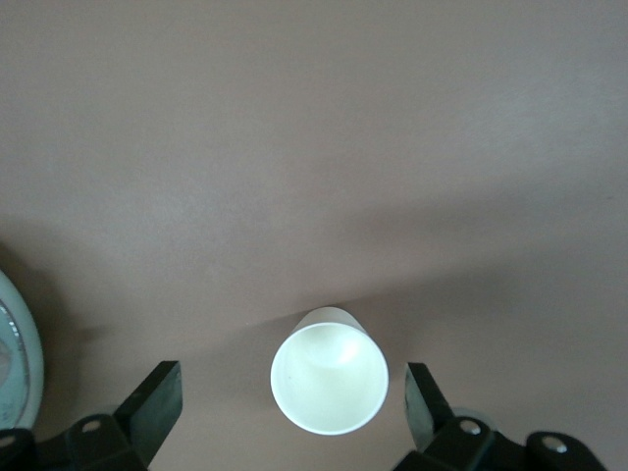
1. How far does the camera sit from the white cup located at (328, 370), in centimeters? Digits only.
32.6
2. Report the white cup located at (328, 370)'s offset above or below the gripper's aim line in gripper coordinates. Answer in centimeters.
down: 6.4
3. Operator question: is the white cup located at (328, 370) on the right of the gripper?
Yes.
